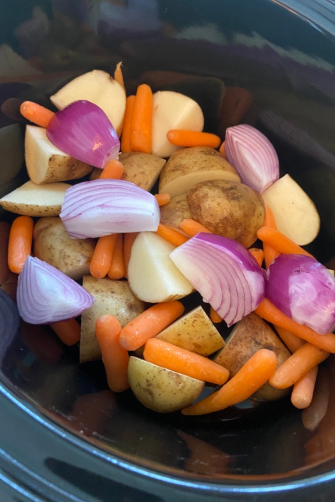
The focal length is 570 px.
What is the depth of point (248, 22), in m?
0.389
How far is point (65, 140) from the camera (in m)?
0.389
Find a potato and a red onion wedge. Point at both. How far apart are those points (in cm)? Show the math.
Potato: at (249, 345), depth ≈ 36.9 cm
Red onion wedge: at (108, 209), depth ≈ 36.9 cm
Gap across the image ≈ 12.8 cm
Depth gap = 36.9 − 36.9 = 0.0 cm
Total distance = √(gap across the image² + depth gap²) = √(12.8² + 0.0²) = 12.8 cm
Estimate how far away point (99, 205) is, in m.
0.369
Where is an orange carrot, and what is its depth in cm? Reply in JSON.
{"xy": [238, 384], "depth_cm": 35.4}
